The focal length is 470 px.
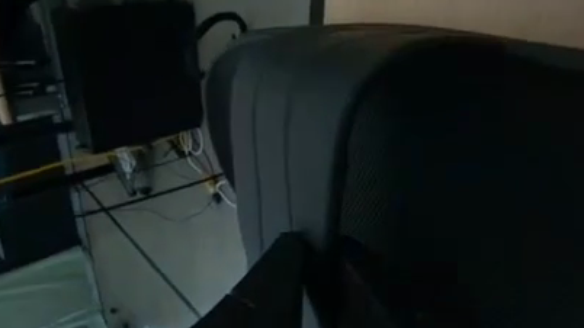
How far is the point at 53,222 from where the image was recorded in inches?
144.78

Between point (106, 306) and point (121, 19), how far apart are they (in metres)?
3.247

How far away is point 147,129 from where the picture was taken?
205.7cm

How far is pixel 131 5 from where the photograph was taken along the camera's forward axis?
196.9cm

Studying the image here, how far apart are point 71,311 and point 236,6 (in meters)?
3.395

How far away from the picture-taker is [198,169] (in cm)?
242.0

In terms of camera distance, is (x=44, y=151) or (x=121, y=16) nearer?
(x=121, y=16)

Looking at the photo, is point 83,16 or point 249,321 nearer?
point 249,321

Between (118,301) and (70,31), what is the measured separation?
113.80 inches

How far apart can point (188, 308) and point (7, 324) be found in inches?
75.19

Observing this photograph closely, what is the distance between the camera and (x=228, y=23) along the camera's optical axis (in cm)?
185.3

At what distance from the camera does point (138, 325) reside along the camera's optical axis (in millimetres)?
3822

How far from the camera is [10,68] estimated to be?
2102mm

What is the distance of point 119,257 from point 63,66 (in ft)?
6.915

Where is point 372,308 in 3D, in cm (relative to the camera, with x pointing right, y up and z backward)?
(1.3, -2.3, -7.5)

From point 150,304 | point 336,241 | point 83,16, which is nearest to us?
point 336,241

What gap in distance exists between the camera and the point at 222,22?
186.6cm

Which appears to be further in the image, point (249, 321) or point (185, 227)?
point (185, 227)

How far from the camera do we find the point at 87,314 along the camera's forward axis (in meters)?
4.129

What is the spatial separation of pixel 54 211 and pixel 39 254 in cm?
39.7

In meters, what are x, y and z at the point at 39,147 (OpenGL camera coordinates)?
(-1.438, 0.095, -2.622)

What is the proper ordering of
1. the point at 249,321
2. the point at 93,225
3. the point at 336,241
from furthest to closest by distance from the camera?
the point at 93,225 > the point at 336,241 > the point at 249,321

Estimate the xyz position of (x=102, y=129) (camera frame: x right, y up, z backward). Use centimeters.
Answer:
(-79.4, 14.3, -194.2)
